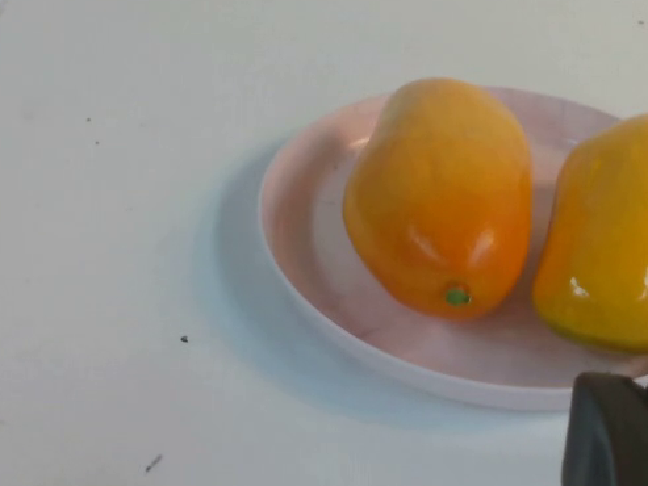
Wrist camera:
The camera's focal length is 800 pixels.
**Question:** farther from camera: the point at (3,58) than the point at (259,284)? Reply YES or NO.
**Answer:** YES.

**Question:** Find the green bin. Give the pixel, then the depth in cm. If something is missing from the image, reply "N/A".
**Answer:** N/A

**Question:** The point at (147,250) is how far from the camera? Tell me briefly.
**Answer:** The depth is 32.1 centimeters.

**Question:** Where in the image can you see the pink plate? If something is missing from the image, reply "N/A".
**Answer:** (310,239)

